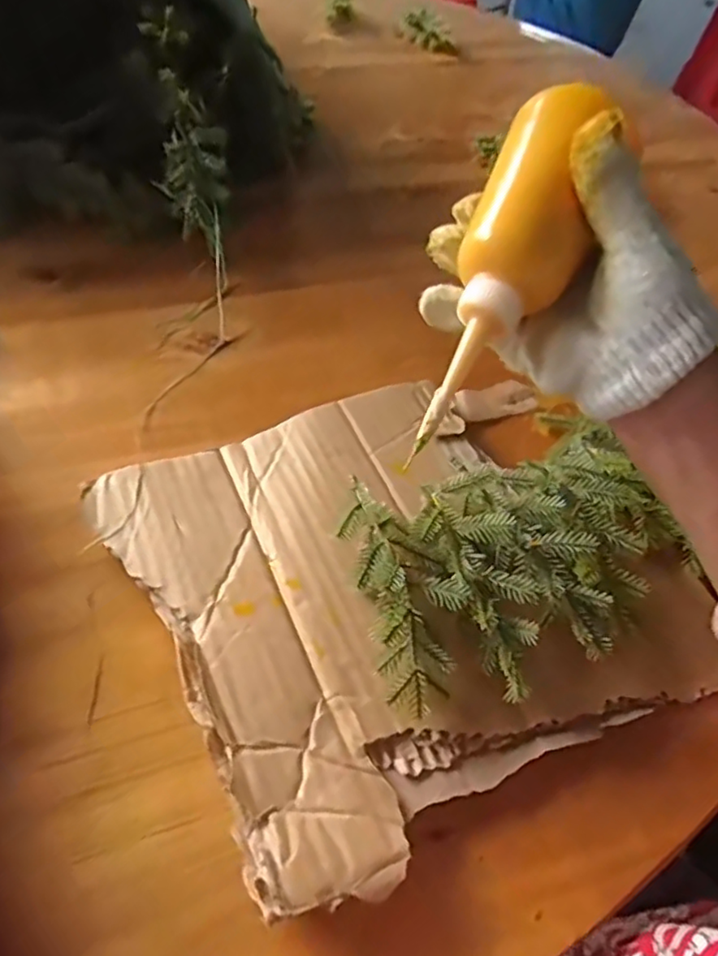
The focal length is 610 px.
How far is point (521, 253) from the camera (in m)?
0.265
